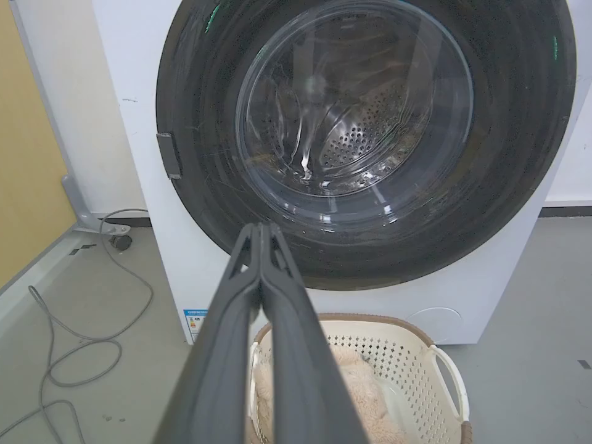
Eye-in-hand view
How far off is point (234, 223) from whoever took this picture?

45.1 cm

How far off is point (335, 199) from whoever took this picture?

50.4 cm

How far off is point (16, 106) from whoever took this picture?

72.7 cm

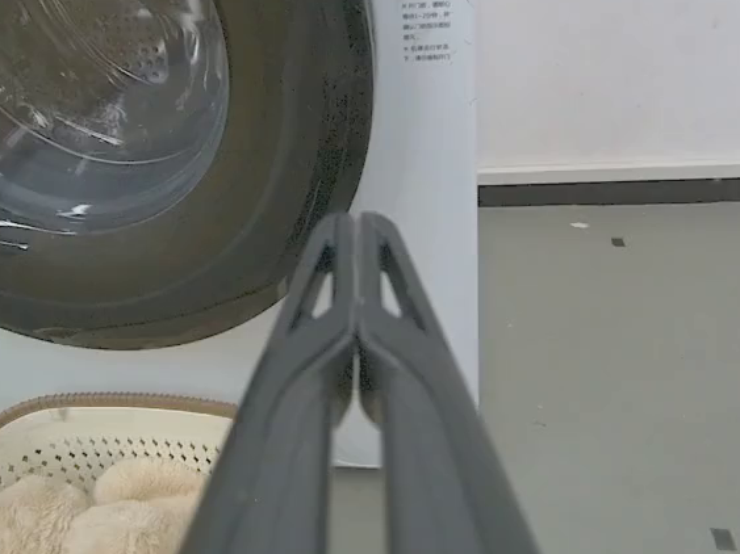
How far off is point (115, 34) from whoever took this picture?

45.5 cm

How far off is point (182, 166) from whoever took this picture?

49.1 cm

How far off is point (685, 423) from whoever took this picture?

71.2 cm

